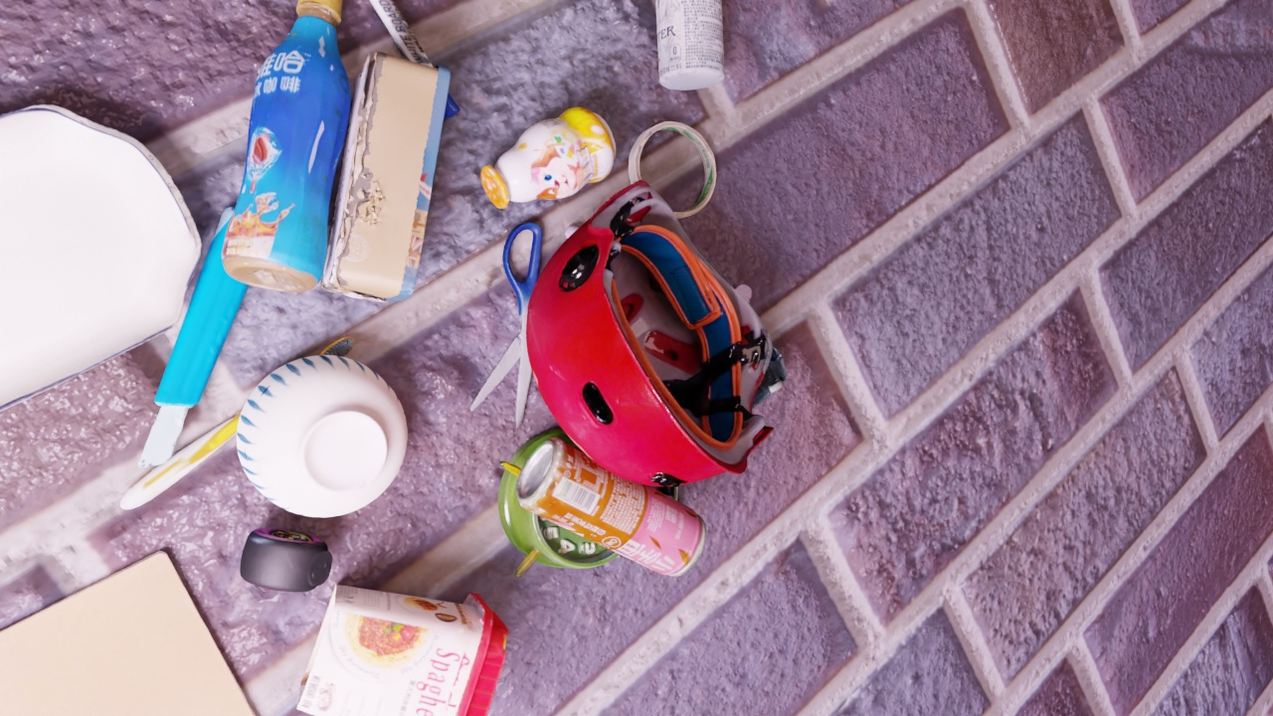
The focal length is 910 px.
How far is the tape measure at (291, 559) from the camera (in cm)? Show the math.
Opposite edges: (240, 559), (332, 559)
True span ≈ 6.5 cm
Span in the image = 332 − 240 = 92 px
Distance from the camera = focal length × true span / span in the image = 910 × 6.5 / 92 = 64.3 cm
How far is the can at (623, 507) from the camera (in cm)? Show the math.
Opposite edges: (524, 464), (698, 558)
True span ≈ 15.2 cm
Span in the image = √((698 − 524)² + (558 − 464)²) = 198 px
Distance from the camera = focal length × true span / span in the image = 910 × 15.2 / 198 = 69.9 cm
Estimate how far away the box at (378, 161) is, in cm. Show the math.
Opposite edges: (407, 60), (366, 299)
True span ≈ 17.5 cm
Span in the image = √((407 − 366)² + (299 − 60)²) = 242 px
Distance from the camera = focal length × true span / span in the image = 910 × 17.5 / 242 = 65.8 cm
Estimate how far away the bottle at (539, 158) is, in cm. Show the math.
Opposite edges: (485, 193), (611, 130)
True span ≈ 11.3 cm
Span in the image = √((611 − 485)² + (193 − 130)²) = 141 px
Distance from the camera = focal length × true span / span in the image = 910 × 11.3 / 141 = 72.9 cm
